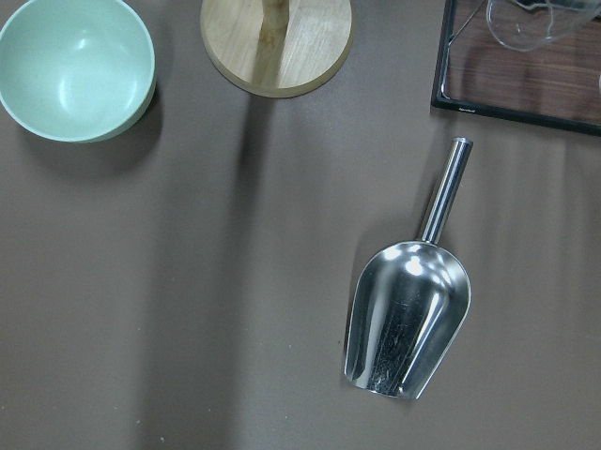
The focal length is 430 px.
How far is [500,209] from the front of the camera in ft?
1.37

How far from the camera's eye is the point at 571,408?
405mm

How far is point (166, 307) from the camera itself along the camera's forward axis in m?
0.40

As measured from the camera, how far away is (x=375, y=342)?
38.6cm

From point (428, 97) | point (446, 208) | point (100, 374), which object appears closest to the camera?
point (446, 208)

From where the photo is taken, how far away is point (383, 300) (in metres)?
0.38

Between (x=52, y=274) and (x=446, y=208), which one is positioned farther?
(x=52, y=274)

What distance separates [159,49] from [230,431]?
1.208 feet

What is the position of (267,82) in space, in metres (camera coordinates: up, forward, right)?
(0.134, 0.413, -0.033)

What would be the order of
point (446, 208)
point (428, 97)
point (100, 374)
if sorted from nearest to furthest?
point (446, 208) → point (100, 374) → point (428, 97)

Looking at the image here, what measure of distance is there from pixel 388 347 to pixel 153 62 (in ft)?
1.04

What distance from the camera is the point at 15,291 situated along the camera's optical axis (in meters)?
0.40

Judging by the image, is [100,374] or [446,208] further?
[100,374]

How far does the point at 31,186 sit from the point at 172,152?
135mm

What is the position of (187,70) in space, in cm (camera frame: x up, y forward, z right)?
(14.9, 42.1, -11.1)

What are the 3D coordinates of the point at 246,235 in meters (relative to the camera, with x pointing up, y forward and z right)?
(-0.011, 0.410, -0.052)

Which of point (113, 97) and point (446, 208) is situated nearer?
point (446, 208)

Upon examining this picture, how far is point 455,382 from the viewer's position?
0.40 m

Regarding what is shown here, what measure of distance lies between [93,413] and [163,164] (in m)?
0.24

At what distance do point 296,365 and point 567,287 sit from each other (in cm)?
26.9

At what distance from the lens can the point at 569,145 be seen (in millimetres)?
426

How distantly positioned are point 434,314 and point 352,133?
0.18 meters

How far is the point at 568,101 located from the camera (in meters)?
0.42
